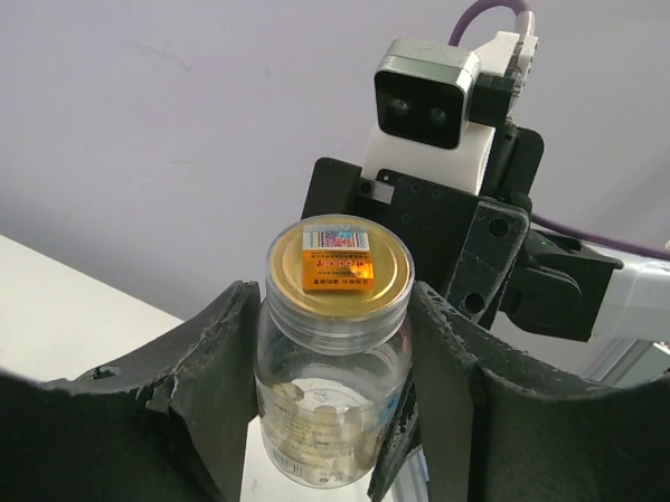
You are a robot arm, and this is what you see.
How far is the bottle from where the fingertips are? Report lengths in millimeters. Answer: 44 mm
